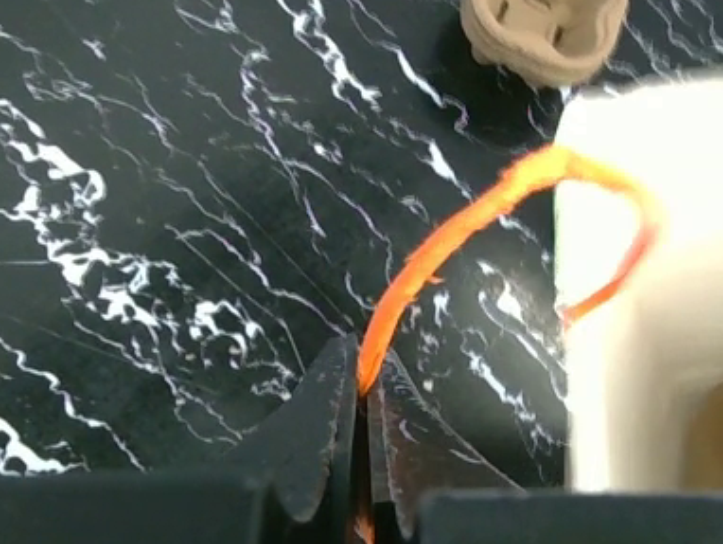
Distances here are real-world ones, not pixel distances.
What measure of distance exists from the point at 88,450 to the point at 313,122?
253mm

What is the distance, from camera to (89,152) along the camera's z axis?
47.4 centimetres

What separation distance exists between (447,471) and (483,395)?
0.41 m

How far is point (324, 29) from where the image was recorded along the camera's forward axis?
0.53 metres

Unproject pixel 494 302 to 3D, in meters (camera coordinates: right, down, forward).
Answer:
(0.091, 0.020, 0.499)

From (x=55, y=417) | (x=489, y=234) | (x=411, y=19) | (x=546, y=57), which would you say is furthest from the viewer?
(x=411, y=19)

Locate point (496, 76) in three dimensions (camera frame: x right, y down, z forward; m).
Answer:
(0.101, -0.145, 0.547)

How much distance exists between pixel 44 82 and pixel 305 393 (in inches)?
17.35

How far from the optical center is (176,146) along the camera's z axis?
48.6 cm

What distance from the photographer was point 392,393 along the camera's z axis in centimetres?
11.3

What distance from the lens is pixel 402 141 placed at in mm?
518

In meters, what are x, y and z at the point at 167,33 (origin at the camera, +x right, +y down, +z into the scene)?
(-0.133, -0.163, 0.506)

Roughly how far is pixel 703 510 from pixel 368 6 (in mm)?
549

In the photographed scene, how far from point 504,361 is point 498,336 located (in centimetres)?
1.7

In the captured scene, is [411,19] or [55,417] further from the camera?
[411,19]

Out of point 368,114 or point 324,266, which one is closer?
point 324,266

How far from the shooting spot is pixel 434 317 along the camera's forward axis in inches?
19.22

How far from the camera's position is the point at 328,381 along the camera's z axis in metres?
0.11

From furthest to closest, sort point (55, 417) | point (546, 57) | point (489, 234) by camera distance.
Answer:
point (489, 234), point (546, 57), point (55, 417)

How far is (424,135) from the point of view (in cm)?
52.2

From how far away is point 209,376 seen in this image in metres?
0.45

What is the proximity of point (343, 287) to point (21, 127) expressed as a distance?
0.747 ft

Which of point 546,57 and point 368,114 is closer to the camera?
point 546,57
